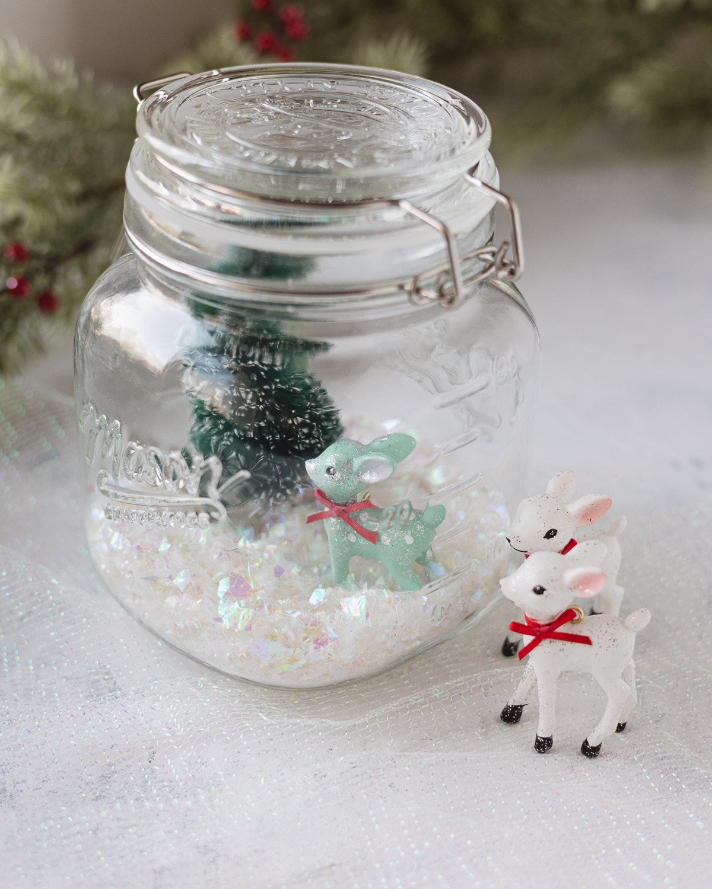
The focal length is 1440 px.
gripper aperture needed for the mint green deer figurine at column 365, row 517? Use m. Roughly 0.03m.
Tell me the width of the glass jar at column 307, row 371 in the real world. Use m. Looks like 0.13m.
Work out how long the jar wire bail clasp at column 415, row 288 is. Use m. Around 0.11m, longest side.
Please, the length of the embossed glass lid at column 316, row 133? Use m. Approximately 0.10m.
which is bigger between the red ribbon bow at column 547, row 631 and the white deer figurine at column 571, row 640 my pick is the white deer figurine
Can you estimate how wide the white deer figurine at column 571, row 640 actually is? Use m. Something like 0.04m.
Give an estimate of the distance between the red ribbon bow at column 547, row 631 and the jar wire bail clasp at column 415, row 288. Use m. Around 0.10m.
